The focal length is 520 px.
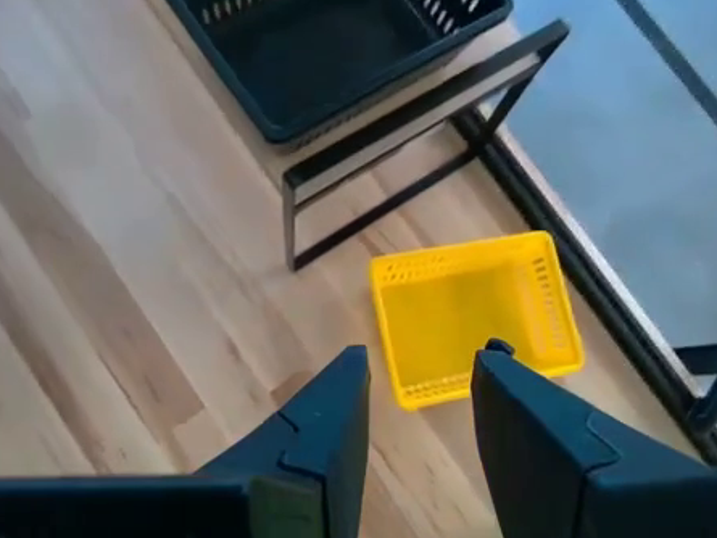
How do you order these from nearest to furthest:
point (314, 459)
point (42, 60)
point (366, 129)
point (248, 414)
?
point (314, 459) < point (366, 129) < point (248, 414) < point (42, 60)

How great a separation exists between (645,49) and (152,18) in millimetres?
1700

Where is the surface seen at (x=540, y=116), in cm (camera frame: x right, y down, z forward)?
(54.5, -45.5, 154.1)

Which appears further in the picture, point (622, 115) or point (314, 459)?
point (622, 115)

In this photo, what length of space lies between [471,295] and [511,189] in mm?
108

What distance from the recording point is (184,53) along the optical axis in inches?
18.79

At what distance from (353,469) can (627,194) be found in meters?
1.66

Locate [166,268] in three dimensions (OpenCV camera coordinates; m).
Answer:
(-0.153, -0.001, 0.423)

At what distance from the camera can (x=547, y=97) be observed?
1563mm

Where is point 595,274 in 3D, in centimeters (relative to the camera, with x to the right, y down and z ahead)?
(21.6, 0.5, 46.6)

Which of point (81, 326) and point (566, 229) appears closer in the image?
point (81, 326)

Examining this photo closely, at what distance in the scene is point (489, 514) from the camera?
0.41 m

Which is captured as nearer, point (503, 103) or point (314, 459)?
point (314, 459)

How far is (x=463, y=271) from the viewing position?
45.1 centimetres

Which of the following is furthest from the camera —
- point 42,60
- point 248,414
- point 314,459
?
point 42,60

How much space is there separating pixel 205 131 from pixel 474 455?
35.6 centimetres

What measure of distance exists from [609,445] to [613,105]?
1.78 metres

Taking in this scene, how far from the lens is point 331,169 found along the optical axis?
0.912 feet

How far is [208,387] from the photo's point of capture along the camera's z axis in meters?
0.40

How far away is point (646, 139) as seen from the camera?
5.159ft

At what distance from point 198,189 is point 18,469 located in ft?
0.80

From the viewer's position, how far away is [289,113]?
31.3cm

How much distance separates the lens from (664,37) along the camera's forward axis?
1692 millimetres
